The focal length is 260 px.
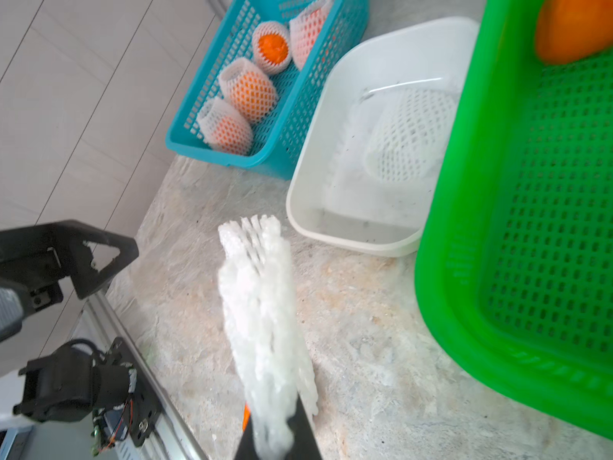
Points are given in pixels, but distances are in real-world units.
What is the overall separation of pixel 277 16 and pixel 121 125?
40.2 centimetres

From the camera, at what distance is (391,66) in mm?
356

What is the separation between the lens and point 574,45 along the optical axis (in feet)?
0.873

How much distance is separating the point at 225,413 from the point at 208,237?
10.51 inches

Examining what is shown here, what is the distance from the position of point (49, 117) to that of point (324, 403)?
67.9cm

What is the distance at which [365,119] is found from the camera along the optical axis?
15.00 inches

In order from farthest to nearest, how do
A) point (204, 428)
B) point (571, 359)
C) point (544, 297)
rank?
point (204, 428) → point (544, 297) → point (571, 359)

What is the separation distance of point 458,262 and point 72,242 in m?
0.330

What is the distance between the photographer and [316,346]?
1.015 feet

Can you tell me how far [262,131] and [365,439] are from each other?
0.447 m

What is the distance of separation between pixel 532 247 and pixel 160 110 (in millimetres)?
722

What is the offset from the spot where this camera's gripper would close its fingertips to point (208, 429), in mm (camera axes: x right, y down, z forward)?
(-125, 203, 240)

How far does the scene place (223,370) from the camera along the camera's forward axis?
0.355 meters

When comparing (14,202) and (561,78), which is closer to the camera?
(561,78)

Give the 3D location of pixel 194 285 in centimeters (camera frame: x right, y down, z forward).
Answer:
(-20.6, 9.5, 44.1)

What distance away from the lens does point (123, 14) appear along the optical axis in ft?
1.654

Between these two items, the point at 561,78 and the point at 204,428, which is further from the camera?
the point at 204,428

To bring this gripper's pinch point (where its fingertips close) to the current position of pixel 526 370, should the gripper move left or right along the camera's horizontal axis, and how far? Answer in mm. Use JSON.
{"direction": "right", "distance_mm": 137}

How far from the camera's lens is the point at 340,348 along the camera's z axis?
0.977 feet

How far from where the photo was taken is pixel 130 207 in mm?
616

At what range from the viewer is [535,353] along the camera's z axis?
225mm

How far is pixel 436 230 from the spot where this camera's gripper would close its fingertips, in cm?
16.2

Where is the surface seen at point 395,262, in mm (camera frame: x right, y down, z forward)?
(97, 35, 304)

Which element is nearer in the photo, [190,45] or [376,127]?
[376,127]

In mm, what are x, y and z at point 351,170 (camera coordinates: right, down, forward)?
(57, -74, 365)

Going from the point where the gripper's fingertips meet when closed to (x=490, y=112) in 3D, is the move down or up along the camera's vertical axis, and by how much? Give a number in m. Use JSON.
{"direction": "up", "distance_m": 0.143}

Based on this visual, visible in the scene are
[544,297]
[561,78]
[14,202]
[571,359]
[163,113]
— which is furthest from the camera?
[163,113]
